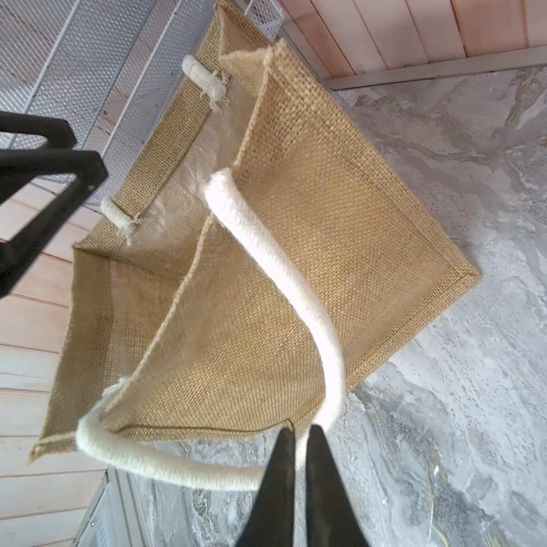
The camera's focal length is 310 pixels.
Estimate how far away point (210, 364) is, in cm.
20.3
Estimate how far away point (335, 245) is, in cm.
18.6
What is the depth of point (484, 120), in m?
0.312
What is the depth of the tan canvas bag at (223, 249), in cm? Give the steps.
Actual span ~ 23.1 cm
Endpoints: (50, 400), (359, 132)
Span in the image = sqrt((359 - 50)**2 + (400 - 132)**2) = 409 px
Depth = focal length * actual span / span in the image = 310 * 23.1 / 409 = 17.5 cm
